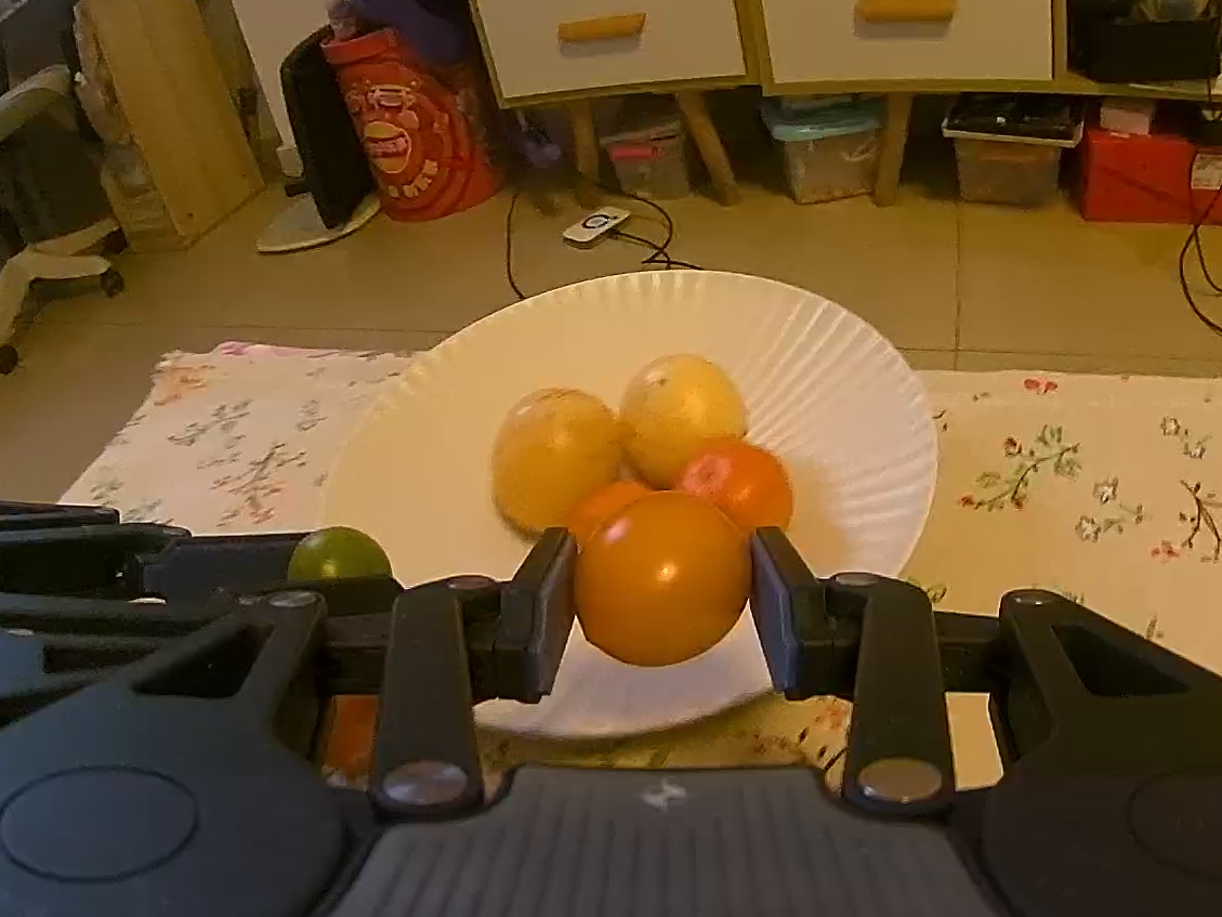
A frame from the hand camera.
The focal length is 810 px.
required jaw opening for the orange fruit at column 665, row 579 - 1.3 in.
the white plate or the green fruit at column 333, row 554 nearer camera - The green fruit.
